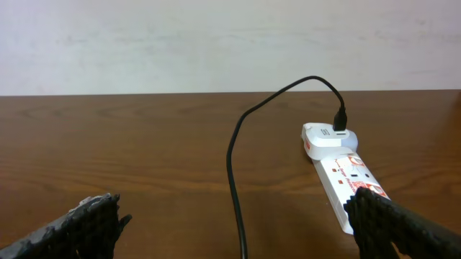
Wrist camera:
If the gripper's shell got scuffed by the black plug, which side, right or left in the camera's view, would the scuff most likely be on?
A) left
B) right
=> B
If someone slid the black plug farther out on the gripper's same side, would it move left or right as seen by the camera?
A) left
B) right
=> B
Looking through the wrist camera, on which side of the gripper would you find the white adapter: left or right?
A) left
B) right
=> B
